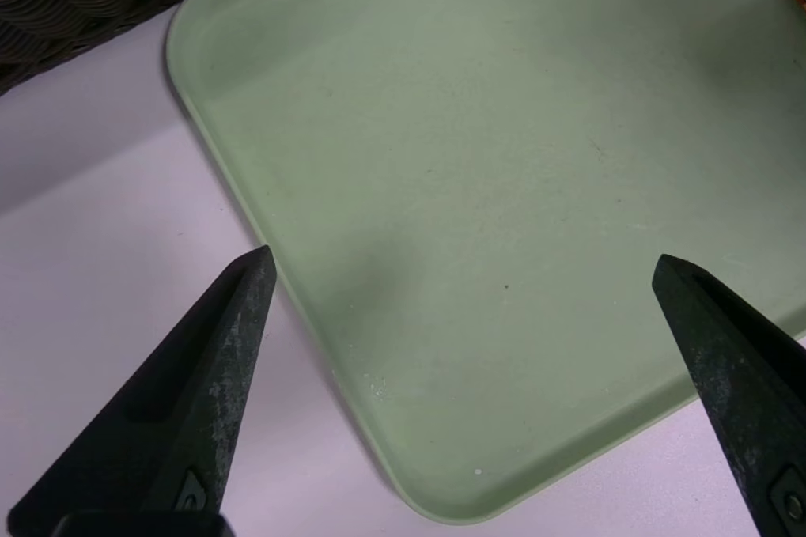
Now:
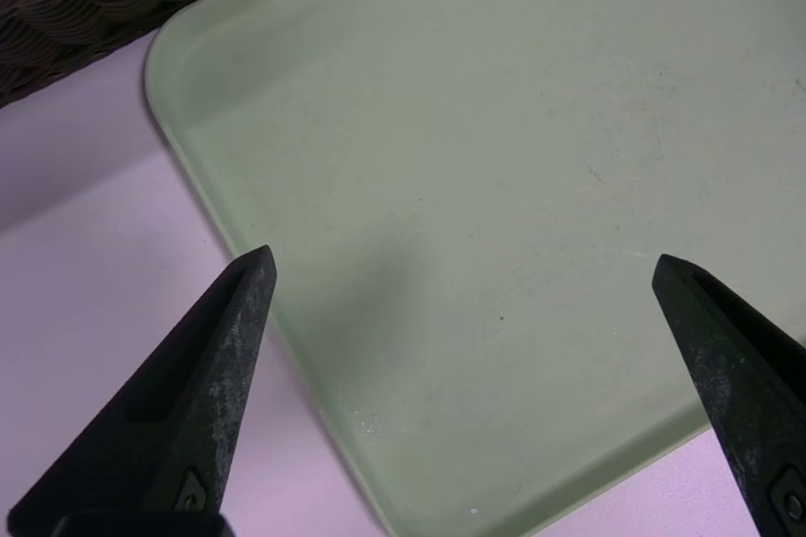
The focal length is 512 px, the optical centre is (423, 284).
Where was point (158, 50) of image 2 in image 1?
[179, 23]
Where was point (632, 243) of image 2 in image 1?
[632, 216]
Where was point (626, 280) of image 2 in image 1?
[626, 252]
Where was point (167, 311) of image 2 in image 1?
[185, 277]
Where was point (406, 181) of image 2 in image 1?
[416, 154]
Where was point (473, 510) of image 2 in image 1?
[478, 471]
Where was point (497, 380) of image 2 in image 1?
[503, 346]
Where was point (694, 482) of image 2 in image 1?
[690, 447]
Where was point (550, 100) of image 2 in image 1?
[555, 79]
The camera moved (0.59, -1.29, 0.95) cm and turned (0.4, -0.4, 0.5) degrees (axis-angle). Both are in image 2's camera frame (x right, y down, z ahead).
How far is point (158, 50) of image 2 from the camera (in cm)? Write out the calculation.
Same point in image 1: (179, 23)
Lens distortion: small
Corrected for the turn = (179, 23) rotated by (-0.4, 0.4, -0.5) degrees = (182, 30)
Parallax in x = 182 - 158 = 24 px
Pixels from centre = 182 - 423 = -241 px
Depth = (focal length × move right - pixels from centre × move ahead) / parallax = (512 × 0.59 - (-241) × 0.95) / 24 = (302.08 - (-228.95)) / 24 = 531.03 / 24 = 22.1 cm
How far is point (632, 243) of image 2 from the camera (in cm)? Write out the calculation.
Same point in image 1: (632, 216)
Lens distortion: small
Corrected for the turn = (632, 216) rotated by (-0.4, 0.4, -0.5) degrees = (635, 218)
Parallax in y = 218 - 243 = -25 px
Pixels from centre = 218 - 284 = -66 px
Depth = (focal length × move down - pixels from centre × move ahead) / parallax = (512 × (-1.29) - (-66) × 0.95) / (-25) = (-660.48 - (-62.7)) / (-25) = -597.78 / (-25) = 23.9 cm
